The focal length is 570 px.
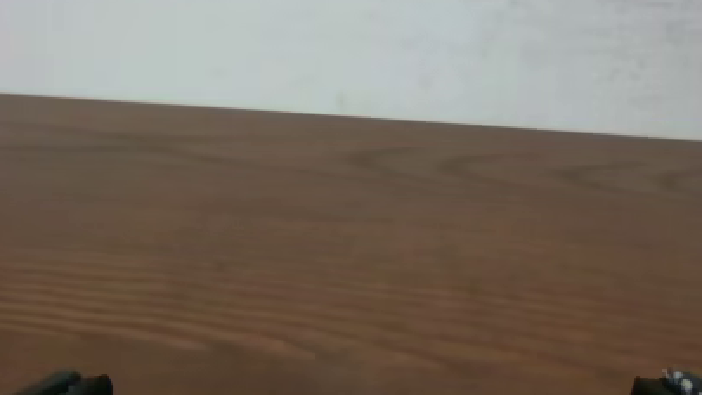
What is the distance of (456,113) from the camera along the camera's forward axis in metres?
0.605

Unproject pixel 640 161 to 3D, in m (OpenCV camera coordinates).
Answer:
(0.289, -0.035, 0.547)

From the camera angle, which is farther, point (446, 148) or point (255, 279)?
point (446, 148)

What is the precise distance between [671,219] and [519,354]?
0.754 feet

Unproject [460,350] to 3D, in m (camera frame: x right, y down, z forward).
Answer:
(0.064, 0.090, 0.326)

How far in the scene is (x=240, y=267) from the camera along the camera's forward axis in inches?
15.21

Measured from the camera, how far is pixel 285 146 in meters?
0.551

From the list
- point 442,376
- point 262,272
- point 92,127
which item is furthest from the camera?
point 92,127

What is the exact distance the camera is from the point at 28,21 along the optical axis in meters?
0.598

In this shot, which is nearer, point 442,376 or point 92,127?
point 442,376

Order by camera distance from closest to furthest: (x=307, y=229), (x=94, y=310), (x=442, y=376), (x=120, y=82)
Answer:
(x=442, y=376), (x=94, y=310), (x=307, y=229), (x=120, y=82)

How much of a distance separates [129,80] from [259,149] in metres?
0.190

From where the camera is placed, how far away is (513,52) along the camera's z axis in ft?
1.865

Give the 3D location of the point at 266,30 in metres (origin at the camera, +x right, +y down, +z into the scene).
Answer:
(-0.086, -0.170, 0.581)

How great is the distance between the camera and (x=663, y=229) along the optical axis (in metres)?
0.443

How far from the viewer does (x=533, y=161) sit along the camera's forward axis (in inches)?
21.23

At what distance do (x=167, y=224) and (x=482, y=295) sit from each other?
23.7 cm

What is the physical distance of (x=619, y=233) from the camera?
0.439m

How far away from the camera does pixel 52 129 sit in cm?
56.8

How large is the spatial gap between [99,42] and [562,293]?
519mm

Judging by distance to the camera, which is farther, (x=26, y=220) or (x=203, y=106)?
(x=203, y=106)

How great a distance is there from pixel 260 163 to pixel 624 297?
1.048 feet

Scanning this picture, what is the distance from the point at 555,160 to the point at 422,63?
0.549 feet
